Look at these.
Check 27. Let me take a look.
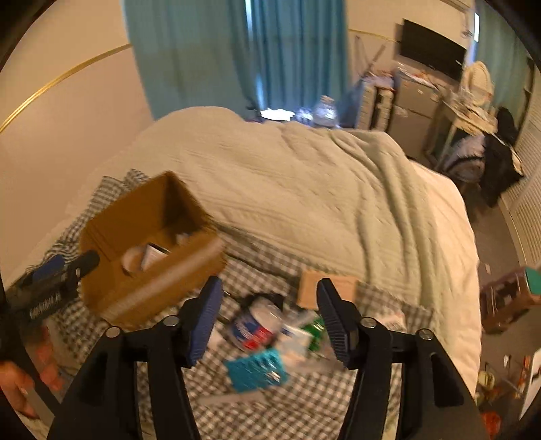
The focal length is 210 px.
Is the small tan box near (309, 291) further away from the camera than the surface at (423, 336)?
Yep
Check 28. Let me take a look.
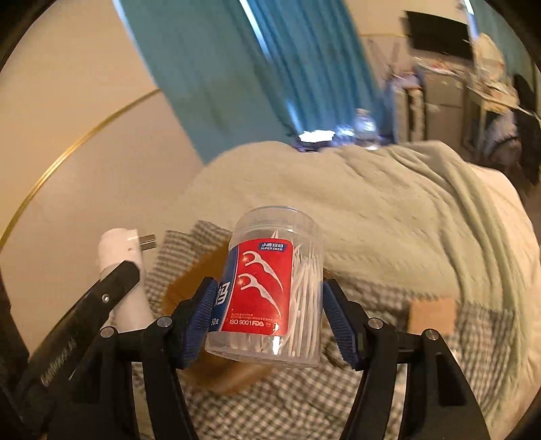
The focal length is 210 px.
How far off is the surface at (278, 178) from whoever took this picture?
71.3 cm
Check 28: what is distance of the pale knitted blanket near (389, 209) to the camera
49.7 cm
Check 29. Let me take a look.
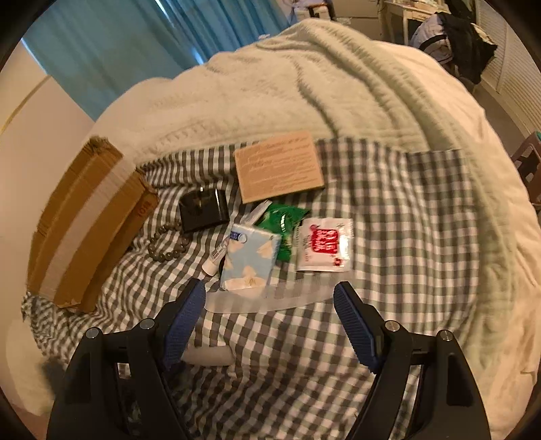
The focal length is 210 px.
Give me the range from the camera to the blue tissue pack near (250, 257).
20.7 cm
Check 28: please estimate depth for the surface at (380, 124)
178.1 cm
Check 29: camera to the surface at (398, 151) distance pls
22.5 cm
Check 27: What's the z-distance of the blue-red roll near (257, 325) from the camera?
30.1 cm
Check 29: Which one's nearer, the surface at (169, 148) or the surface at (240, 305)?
The surface at (240, 305)
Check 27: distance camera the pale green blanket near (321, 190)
53.7 cm
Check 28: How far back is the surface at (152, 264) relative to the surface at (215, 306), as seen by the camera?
47.9 cm
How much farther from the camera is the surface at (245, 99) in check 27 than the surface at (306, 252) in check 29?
148.2 cm
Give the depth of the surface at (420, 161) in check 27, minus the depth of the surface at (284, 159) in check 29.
143.1 cm
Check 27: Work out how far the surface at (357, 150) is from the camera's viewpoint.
61.4 cm
